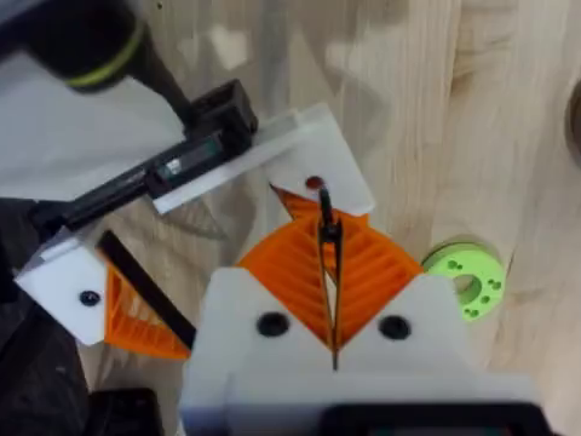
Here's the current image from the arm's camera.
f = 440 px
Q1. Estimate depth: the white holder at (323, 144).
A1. Approx. 19.8 cm

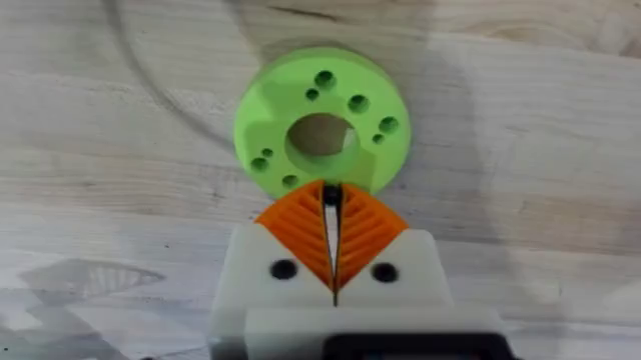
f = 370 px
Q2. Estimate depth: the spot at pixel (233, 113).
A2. Approx. 19.6 cm

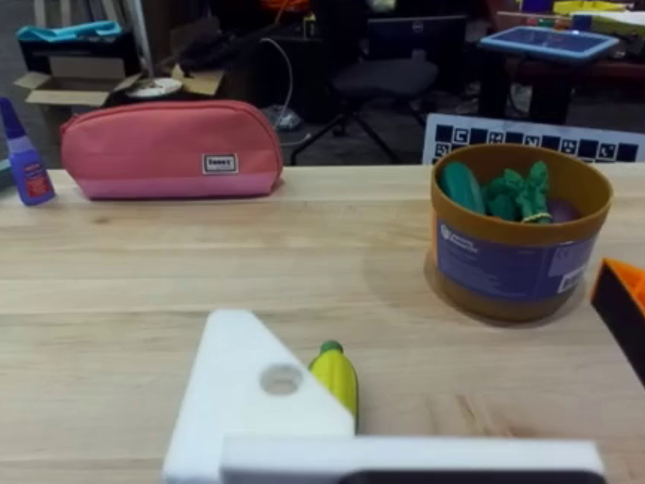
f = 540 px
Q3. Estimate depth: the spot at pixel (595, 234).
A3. Approx. 38.2 cm

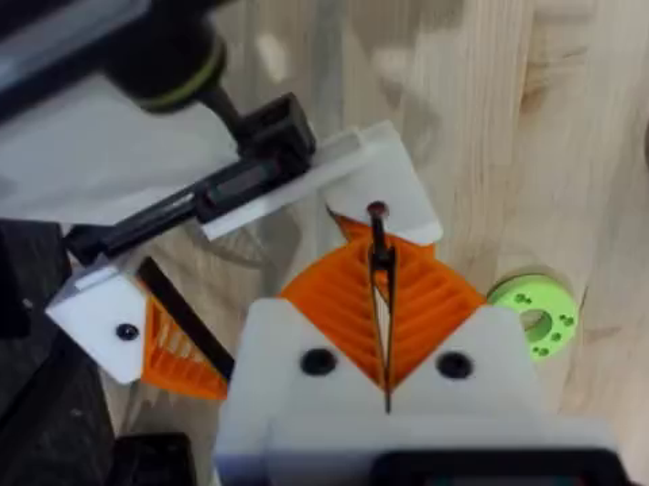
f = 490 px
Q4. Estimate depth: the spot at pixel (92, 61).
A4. Approx. 7.3 cm

